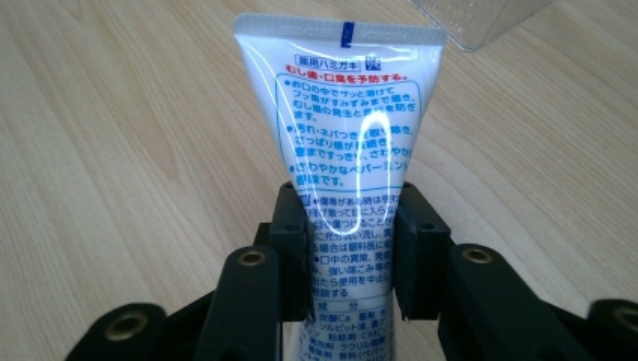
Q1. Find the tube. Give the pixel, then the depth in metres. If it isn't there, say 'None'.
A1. column 339, row 142, 0.082 m

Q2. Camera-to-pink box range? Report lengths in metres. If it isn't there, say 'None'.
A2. None

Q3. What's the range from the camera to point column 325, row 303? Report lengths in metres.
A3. 0.082 m

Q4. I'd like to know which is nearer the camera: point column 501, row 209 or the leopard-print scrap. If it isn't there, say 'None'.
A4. None

